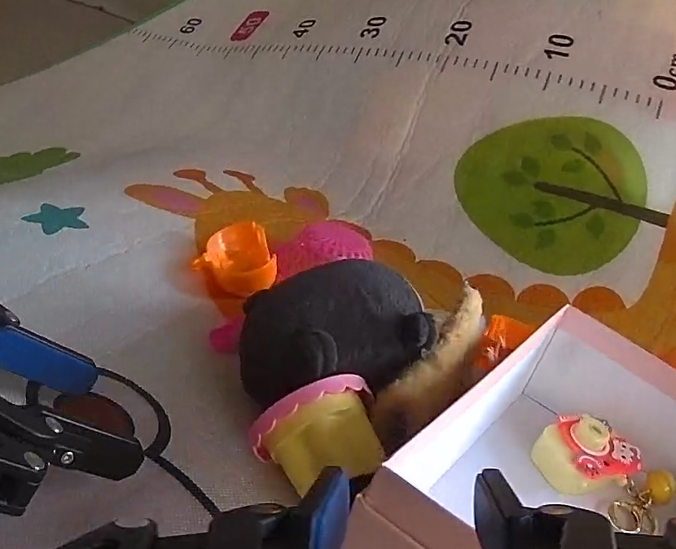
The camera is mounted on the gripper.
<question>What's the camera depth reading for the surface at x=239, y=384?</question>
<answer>about 0.297 m</answer>
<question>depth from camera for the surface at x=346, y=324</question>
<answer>about 0.252 m</answer>
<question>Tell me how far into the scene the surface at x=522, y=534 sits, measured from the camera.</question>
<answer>about 0.095 m</answer>
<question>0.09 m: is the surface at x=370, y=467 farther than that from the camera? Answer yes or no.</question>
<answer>yes</answer>
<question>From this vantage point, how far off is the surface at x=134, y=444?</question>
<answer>about 0.212 m</answer>
